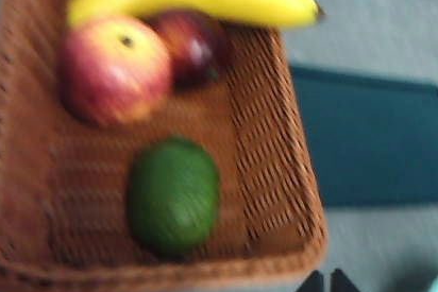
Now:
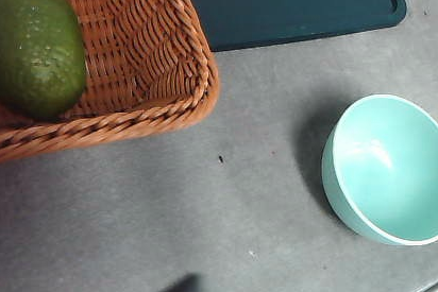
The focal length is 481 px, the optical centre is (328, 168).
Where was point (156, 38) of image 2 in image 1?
[276, 197]
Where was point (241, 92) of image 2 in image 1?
[336, 250]
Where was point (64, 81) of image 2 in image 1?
[197, 226]
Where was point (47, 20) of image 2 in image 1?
[197, 175]
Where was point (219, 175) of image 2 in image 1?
out of view
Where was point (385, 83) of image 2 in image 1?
out of view
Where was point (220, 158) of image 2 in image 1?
out of view
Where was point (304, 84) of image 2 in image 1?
[393, 248]
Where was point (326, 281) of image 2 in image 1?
out of view
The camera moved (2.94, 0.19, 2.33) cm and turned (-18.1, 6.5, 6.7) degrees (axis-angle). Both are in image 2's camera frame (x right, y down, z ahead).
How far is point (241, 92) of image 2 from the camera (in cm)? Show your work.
Same point in image 1: (336, 250)
Lens distortion: small
Without the rotation = (336, 250) rotated by (18.1, -6.5, -6.7) degrees = (282, 99)
Disparity in x = 282 - 241 = 41 px
Pixels from centre = 282 - 328 = -46 px
Depth = (focal length * move right - pixels from centre * move ahead) / disparity = (481 * 2.94 - (-46) * 2.33) / 41 = (1414.14 - (-107.18)) / 41 = 1521.32 / 41 = 37.1 cm
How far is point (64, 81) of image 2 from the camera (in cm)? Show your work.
Same point in image 1: (197, 226)
Lens distortion: small
Without the rotation = (197, 226) rotated by (18.1, -6.5, -6.7) degrees = (134, 91)
Disparity in x = 134 - 64 = 70 px
Pixels from centre = 134 - 328 = -194 px
Depth = (focal length * move right - pixels from centre * move ahead) / disparity = (481 * 2.94 - (-194) * 2.33) / 70 = (1414.14 - (-452.02)) / 70 = 1866.16 / 70 = 26.7 cm
